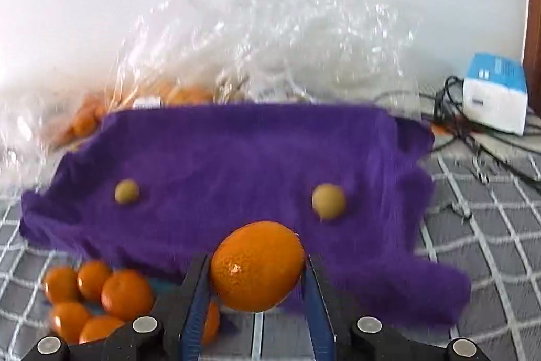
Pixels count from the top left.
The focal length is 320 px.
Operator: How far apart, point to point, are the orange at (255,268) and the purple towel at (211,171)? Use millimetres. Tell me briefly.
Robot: The estimated distance from the purple towel at (211,171) to the orange at (255,268) is 228 mm.
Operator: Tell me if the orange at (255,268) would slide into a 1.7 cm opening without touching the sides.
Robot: no
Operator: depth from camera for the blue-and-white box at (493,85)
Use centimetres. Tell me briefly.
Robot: Measured from the camera, the blue-and-white box at (493,85) is 29.5 cm away.
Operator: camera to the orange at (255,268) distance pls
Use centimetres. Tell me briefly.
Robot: Looking through the camera, the orange at (255,268) is about 10.2 cm away.
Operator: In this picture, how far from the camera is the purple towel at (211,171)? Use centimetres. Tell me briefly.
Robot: The purple towel at (211,171) has a depth from the camera of 32.2 cm.
